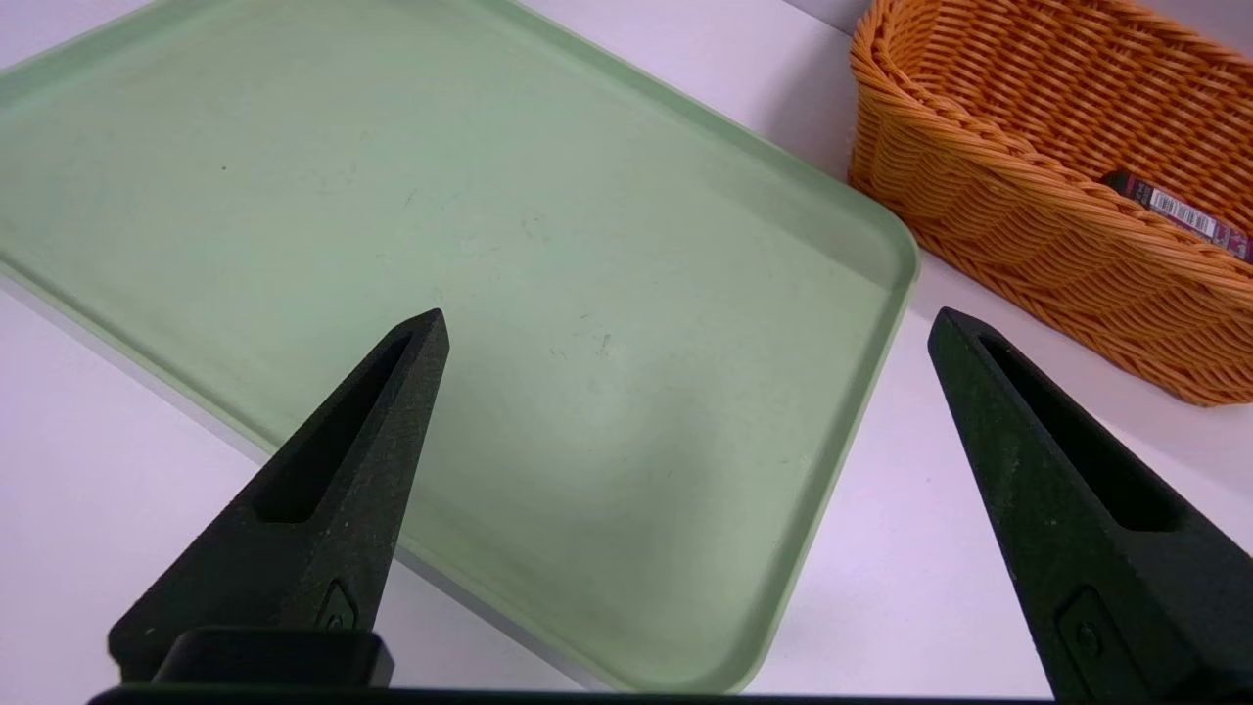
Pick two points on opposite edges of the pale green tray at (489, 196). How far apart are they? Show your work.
Physical size ≈ 38.4 cm
Opposite edges: (45, 52), (829, 499)
Apparent size = √((829 − 45)² + (499 − 52)²) = 902 px
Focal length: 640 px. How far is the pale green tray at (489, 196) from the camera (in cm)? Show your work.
Depth = focal length × physical size ÷ apparent size = 640 × 38.4 ÷ 902 = 27.2 cm
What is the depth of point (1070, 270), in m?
0.296
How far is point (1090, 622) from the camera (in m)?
0.071
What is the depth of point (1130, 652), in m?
0.065
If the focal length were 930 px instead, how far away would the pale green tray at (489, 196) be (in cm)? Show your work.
Depth = focal length × physical size ÷ apparent size = 930 × 38.4 ÷ 902 = 39.6 cm
